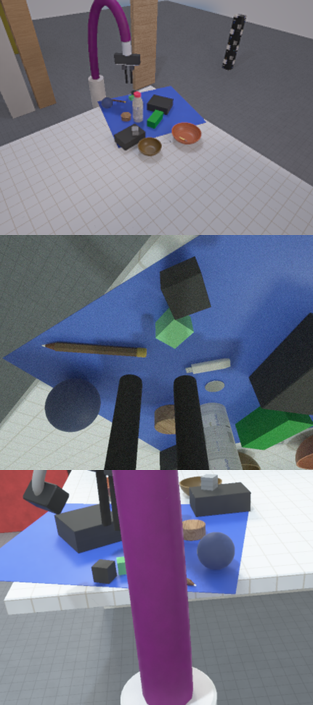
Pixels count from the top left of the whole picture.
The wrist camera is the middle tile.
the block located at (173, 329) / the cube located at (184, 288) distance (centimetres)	4
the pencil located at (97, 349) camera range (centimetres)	19
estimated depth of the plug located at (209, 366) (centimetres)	22
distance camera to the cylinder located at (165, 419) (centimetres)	27
